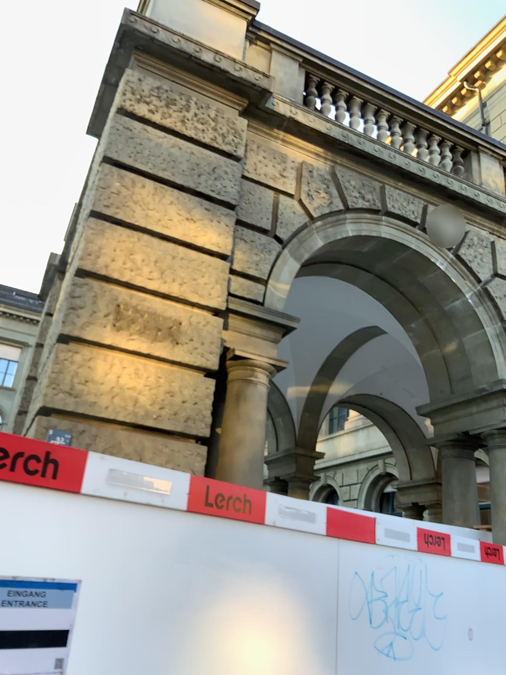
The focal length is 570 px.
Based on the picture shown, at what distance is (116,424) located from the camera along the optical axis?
374 cm

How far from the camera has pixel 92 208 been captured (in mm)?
4289

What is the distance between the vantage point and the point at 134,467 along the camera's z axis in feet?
7.17

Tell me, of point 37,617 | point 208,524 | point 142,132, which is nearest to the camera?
point 37,617

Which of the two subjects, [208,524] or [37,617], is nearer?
[37,617]

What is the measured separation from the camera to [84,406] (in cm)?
370

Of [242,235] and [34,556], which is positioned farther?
[242,235]

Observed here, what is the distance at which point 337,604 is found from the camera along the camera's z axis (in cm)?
295

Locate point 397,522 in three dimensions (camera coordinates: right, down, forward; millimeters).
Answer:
(893, 1171, 3457)

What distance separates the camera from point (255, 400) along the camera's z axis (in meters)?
4.62

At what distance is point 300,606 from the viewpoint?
2.73 metres

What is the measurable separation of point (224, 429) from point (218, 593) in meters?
2.03

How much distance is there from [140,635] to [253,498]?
803 mm

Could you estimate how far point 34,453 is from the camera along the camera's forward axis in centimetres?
188

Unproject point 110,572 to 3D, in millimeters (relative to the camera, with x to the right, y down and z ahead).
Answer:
(-507, 867, 2029)

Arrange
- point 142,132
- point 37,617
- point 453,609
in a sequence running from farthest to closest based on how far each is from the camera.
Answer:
point 142,132
point 453,609
point 37,617

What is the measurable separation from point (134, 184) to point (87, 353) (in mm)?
1459

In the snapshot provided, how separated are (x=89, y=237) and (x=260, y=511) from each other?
2505mm

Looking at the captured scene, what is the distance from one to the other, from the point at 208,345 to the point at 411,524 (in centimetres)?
189

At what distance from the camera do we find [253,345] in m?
4.74

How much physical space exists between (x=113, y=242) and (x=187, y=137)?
1294mm

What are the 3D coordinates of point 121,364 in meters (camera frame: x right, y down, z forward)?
(-0.91, 0.23, 3.95)
